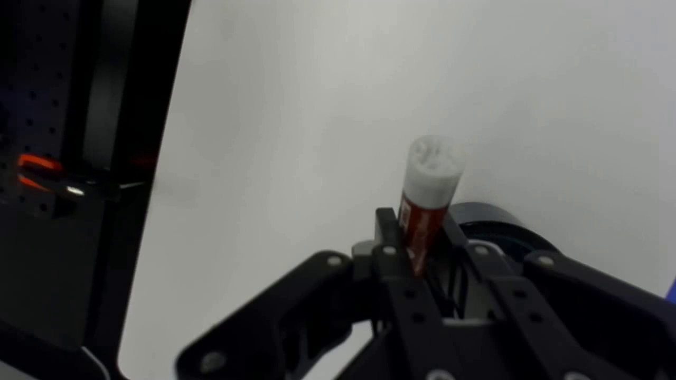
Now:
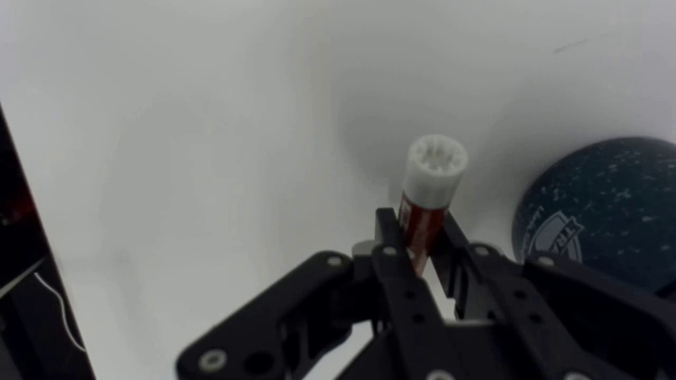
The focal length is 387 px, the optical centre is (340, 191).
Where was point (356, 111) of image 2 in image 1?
[340, 147]
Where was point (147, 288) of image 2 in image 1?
[187, 218]
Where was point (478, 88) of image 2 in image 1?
[407, 153]
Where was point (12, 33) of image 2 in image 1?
[189, 61]
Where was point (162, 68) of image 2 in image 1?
[251, 97]
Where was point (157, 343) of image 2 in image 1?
[175, 260]
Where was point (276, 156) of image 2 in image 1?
[290, 159]
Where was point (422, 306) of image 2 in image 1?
on the gripper
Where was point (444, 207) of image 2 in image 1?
on the gripper
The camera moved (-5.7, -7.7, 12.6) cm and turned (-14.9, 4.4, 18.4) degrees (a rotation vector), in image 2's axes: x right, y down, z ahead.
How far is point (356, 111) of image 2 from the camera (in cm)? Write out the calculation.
Same point in image 1: (340, 147)
Lens distortion: small
Corrected for the turn = (340, 147) rotated by (14.9, -4.4, -18.4) degrees = (278, 48)
Parallax in x = 278 - 356 = -78 px
Pixels from centre = 278 - 340 = -62 px
Depth = (focal length × move right - pixels from centre × move ahead) / parallax = (387 × (-5.7) - (-62) × 12.6) / (-78) = (-2205.9 - (-781.2)) / (-78) = -1424.7 / (-78) = 18.3 cm
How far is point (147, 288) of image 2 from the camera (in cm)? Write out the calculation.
Same point in image 1: (187, 218)
Lens distortion: small
Corrected for the turn = (187, 218) rotated by (14.9, -4.4, -18.4) degrees = (153, 171)
Parallax in y = 171 - 288 = -117 px
Pixels from centre = 171 - 191 = -20 px
Depth = (focal length × move down - pixels from centre × move ahead) / parallax = (387 × (-7.7) - (-20) × 12.6) / (-117) = (-2979.9 - (-252)) / (-117) = -2727.9 / (-117) = 23.3 cm
